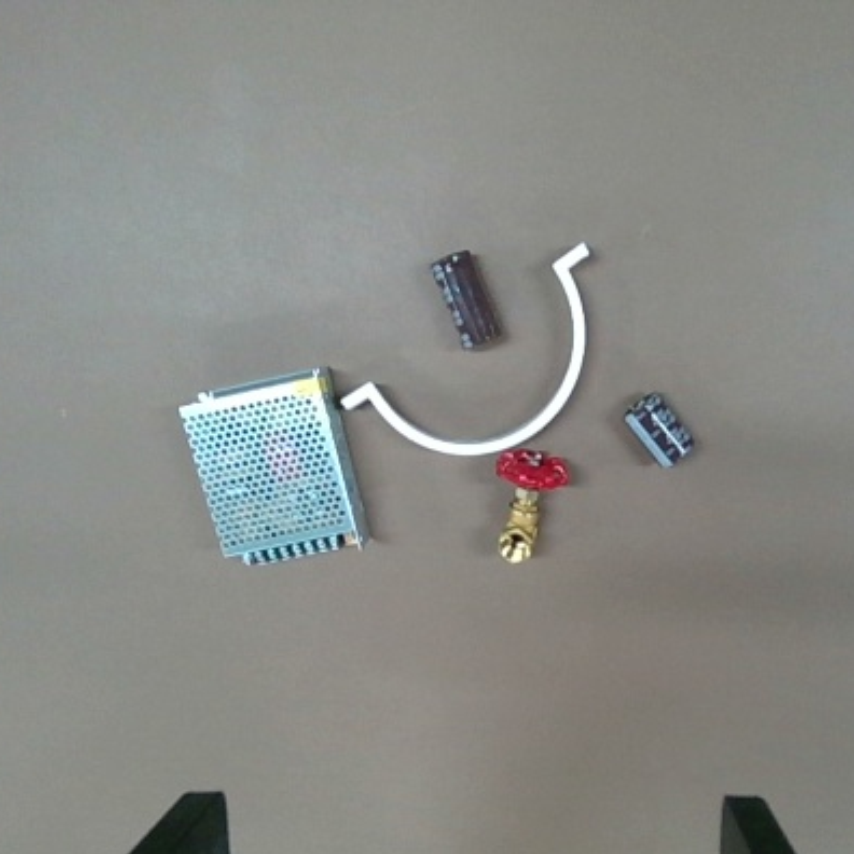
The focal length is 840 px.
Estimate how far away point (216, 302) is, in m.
0.587
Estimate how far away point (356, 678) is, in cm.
65.5
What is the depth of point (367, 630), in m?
0.645
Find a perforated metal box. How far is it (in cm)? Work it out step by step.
Position in the image: (268, 441)
Endpoints: (253, 385), (295, 557)
Apparent size = sqrt((295 - 253)^2 + (557 - 385)^2) = 177 px
Actual size: about 12.4 cm
Depth = focal length * actual size / apparent size = 840 * 12.4 / 177 = 58.8 cm
